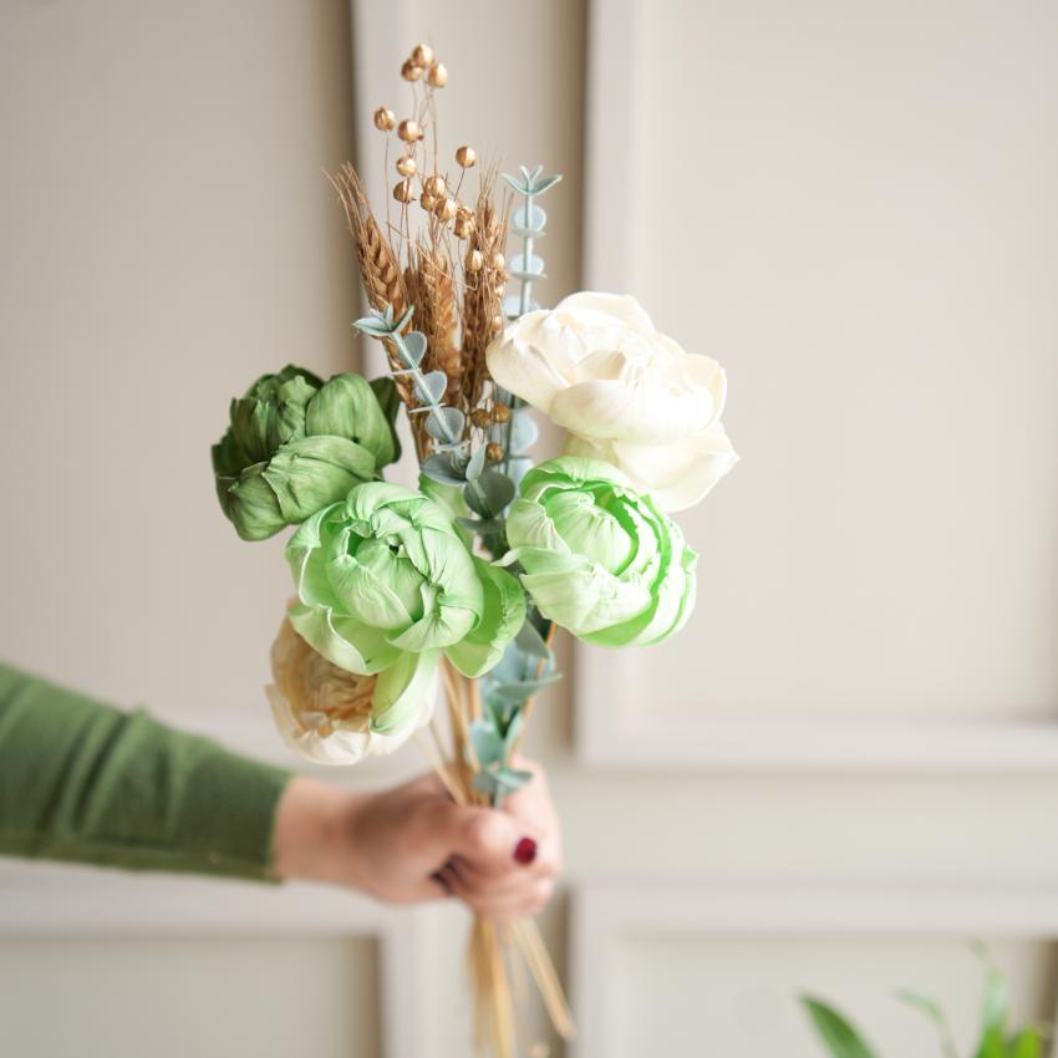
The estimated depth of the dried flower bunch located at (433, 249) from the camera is 0.56 metres.
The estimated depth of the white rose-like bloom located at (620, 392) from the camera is 0.54 metres.
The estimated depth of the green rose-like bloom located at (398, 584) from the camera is 0.54 metres.
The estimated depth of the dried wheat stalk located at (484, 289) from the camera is 0.57 metres.
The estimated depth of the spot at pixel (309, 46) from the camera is 0.80 metres.
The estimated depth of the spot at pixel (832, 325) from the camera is 0.86 metres.
